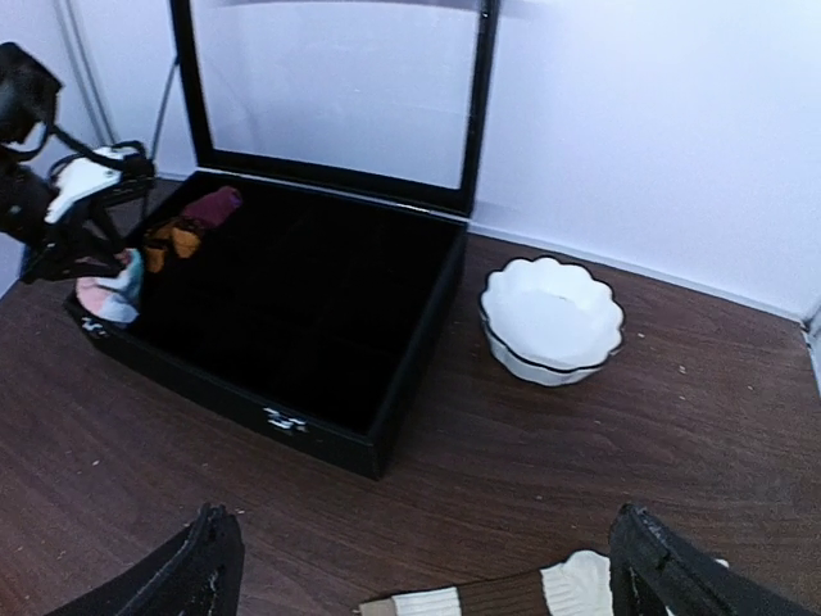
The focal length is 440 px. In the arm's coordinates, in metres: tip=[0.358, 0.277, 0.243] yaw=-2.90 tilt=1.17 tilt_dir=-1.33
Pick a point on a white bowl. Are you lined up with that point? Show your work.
White bowl: pixel (552, 320)
Where the gripper would land if it went straight down: (423, 602)
Offset right in the picture ≈ 0.132 m
Offset up in the picture ≈ 0.253 m
Picture right, in the arm's axes = (cos(yaw), sin(yaw)) = (cos(-2.90), sin(-2.90)) = (-0.971, -0.239)
Picture up, in the arm's axes = (-sin(yaw), cos(yaw)) = (0.239, -0.971)
Move = offset right · picture right + offset up · picture up = 0.132 · (-0.971, -0.239) + 0.253 · (0.239, -0.971) = (-0.068, -0.277) m
Target = tip + move = (0.358, 0.277) + (-0.068, -0.277) = (0.290, 0.000) m
Length of the move = √((-0.068)² + (-0.277)²) = 0.285 m
Lined up (within 0.02 m)? 0.285 ≥ 0.02, so no
